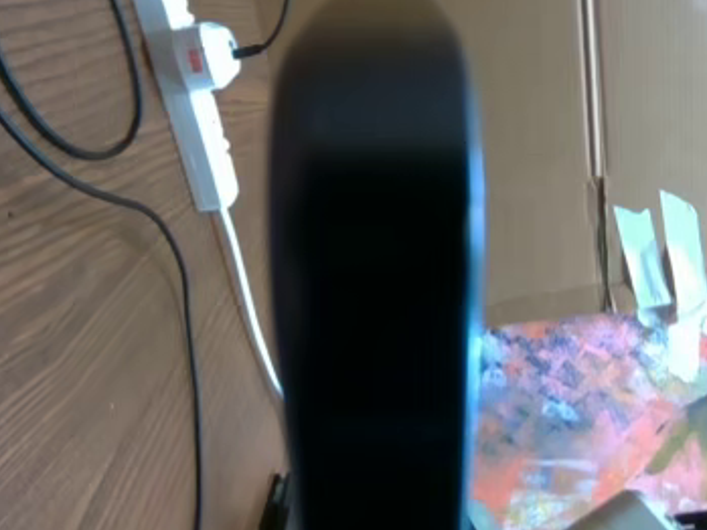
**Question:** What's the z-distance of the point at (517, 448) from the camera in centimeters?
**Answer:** 113.2

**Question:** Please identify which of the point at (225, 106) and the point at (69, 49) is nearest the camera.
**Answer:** point at (69, 49)

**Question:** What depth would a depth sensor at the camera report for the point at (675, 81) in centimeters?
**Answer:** 88.7

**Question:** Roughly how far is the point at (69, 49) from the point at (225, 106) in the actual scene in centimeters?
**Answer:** 28.6

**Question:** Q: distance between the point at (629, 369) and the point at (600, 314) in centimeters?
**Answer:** 11.5

